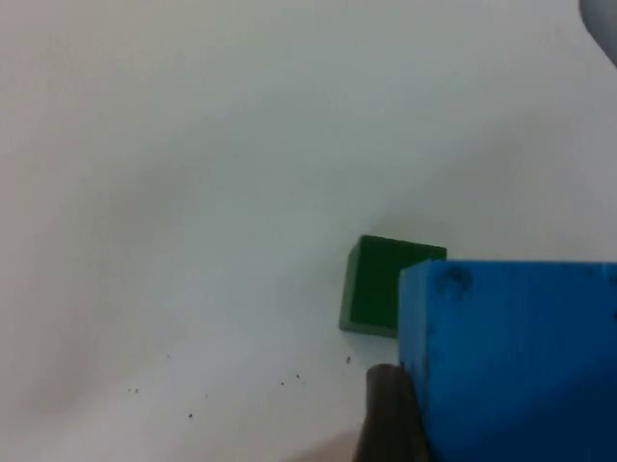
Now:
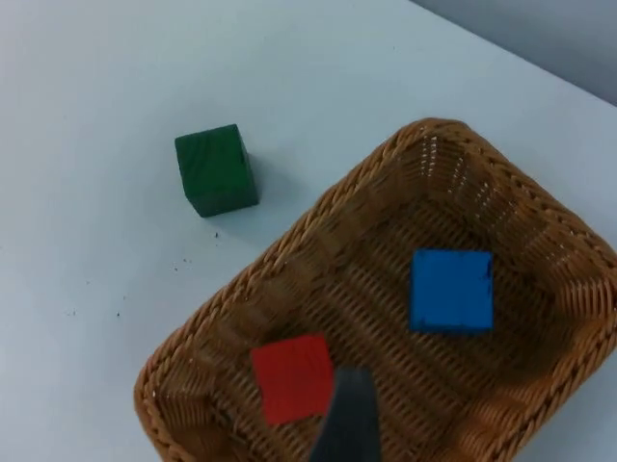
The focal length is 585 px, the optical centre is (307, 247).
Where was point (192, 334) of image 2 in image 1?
out of view
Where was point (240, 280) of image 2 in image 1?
out of view
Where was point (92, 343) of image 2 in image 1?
[151, 440]
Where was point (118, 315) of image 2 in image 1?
[196, 416]
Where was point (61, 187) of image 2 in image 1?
[183, 213]
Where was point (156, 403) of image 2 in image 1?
out of view
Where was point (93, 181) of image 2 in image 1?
[225, 222]
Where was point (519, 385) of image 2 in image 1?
out of view
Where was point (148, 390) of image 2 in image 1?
out of view
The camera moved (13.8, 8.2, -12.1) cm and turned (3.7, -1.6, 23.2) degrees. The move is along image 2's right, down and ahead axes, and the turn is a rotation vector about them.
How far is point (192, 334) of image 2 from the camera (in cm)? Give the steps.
Same point in image 1: out of view, so can't triangulate
Estimated depth ≈ 38.2 cm
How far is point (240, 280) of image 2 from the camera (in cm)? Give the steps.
Same point in image 1: out of view, so can't triangulate
Estimated depth ≈ 38.9 cm
